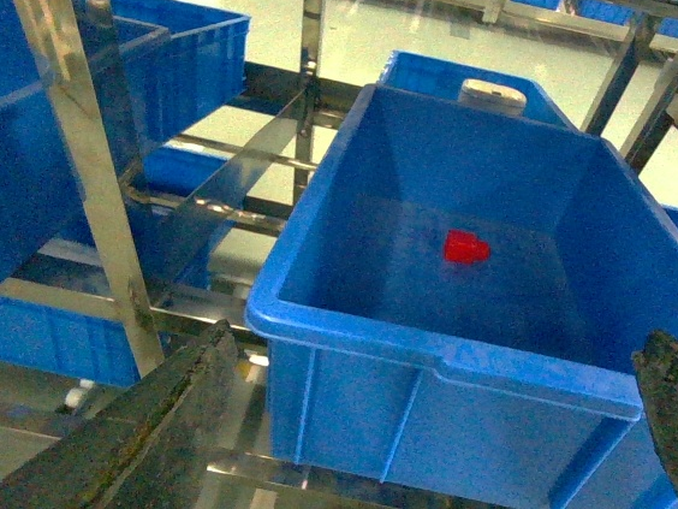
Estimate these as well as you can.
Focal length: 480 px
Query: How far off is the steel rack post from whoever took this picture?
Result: approx. 0.360 m
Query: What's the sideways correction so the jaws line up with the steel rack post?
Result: 0.243 m to the left
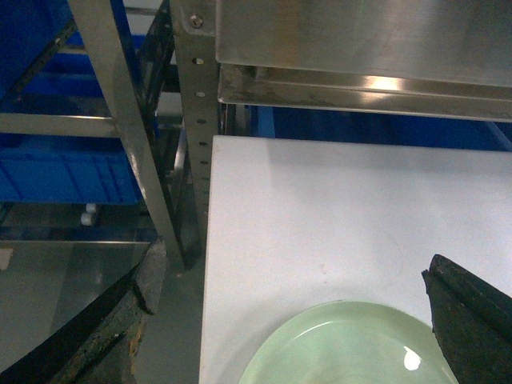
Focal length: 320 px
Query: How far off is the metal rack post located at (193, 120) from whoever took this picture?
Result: approx. 0.452 m
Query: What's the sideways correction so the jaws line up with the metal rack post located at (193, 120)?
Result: 0.105 m to the left
